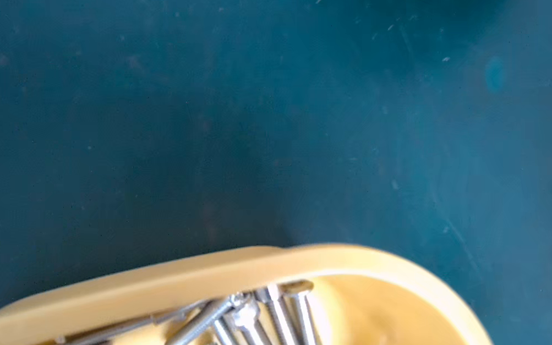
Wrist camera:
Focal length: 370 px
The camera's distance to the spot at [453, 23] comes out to 16 centimeters.
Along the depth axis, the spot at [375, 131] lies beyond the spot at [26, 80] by 4 centimeters.
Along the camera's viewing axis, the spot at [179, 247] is 13 centimeters out.
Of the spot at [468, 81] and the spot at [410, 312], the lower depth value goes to the spot at [410, 312].
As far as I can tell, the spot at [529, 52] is 18 centimeters from the camera.
